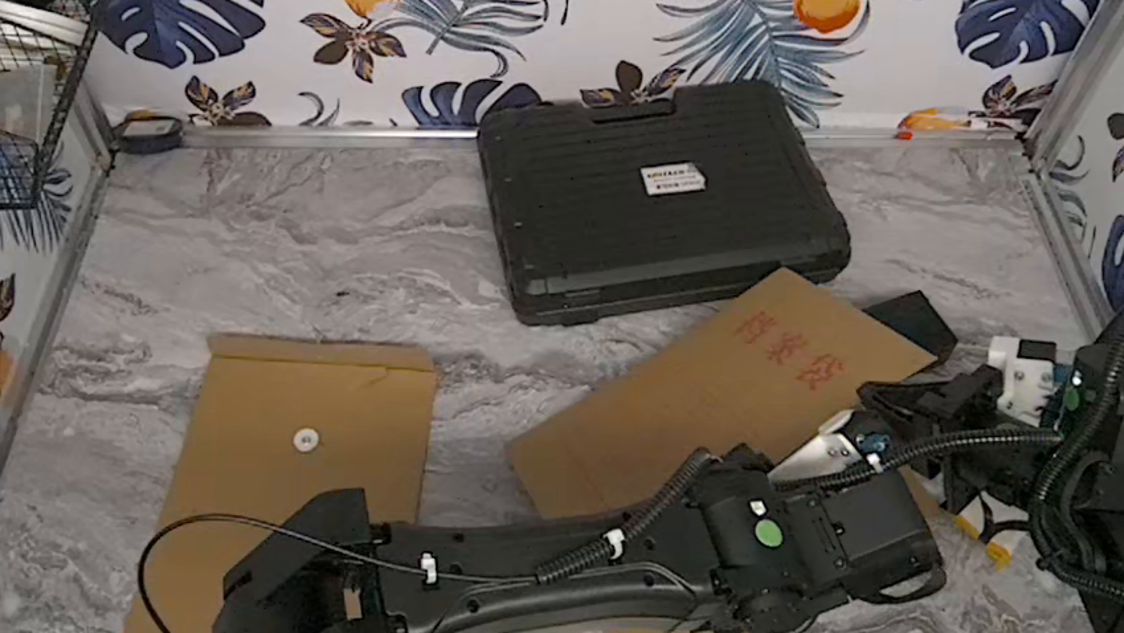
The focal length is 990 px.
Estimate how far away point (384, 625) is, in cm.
44.5
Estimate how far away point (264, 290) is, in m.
1.10
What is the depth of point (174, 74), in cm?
122.1
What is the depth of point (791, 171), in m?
1.11
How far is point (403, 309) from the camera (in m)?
1.08
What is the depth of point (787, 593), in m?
0.53
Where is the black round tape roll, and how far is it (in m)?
(140, 133), 1.238 m
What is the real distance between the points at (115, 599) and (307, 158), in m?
0.56
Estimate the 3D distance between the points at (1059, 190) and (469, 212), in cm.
74.8
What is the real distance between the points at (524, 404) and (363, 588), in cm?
51.9
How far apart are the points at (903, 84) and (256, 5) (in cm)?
79.2
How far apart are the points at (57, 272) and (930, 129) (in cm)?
109.9
